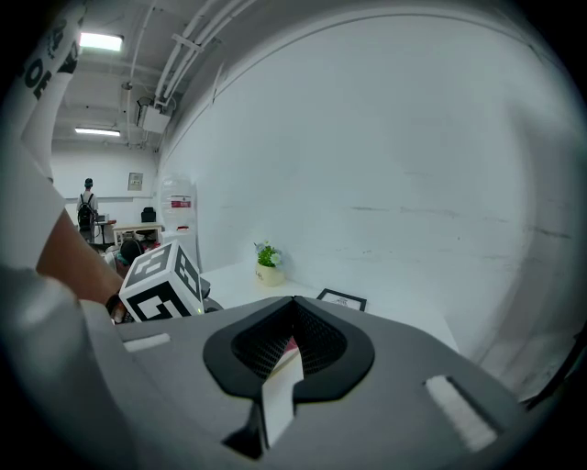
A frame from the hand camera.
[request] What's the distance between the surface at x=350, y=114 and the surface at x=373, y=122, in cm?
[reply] approximately 8.9 cm
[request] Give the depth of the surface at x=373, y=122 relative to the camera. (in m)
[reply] approximately 0.350 m
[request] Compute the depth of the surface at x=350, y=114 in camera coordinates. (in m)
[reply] approximately 0.384 m
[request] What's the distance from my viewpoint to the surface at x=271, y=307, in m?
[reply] approximately 0.087 m
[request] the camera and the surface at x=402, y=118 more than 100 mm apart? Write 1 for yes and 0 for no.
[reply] 1
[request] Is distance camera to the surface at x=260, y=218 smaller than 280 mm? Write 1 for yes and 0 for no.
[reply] 0
